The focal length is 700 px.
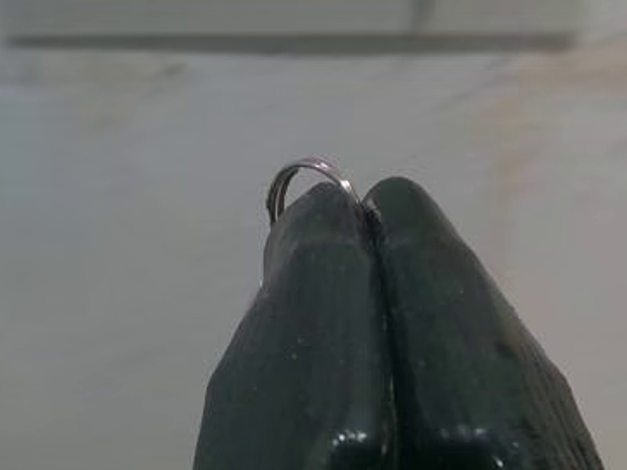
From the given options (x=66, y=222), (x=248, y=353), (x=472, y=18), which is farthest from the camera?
(x=66, y=222)

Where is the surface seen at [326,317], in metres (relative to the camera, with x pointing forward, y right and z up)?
(0.065, 0.001, -0.007)

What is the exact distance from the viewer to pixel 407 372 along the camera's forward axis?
6.4 cm

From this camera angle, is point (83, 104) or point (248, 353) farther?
point (83, 104)

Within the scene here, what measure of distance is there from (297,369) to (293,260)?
15 mm

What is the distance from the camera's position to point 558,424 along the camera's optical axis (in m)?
0.062

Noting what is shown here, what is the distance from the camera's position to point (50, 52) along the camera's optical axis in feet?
1.322

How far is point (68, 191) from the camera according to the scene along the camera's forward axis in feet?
1.452

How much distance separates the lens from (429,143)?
40.6 centimetres

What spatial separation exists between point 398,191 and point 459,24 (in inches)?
12.12

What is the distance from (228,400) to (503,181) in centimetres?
37.3

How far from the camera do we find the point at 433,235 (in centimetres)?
7.9

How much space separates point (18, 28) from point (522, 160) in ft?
1.000

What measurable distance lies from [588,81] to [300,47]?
0.160m

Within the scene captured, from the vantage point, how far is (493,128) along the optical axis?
0.399m

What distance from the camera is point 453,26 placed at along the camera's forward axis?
1.225 feet

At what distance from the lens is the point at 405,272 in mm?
73

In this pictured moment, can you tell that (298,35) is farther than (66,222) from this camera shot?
No

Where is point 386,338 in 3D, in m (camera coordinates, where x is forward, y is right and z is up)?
(0.069, 0.007, -0.010)

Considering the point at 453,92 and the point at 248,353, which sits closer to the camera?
the point at 248,353

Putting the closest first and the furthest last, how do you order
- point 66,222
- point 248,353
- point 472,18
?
1. point 248,353
2. point 472,18
3. point 66,222

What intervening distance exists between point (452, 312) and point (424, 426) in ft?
0.038

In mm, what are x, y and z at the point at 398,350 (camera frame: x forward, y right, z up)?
(67, 8, -11)
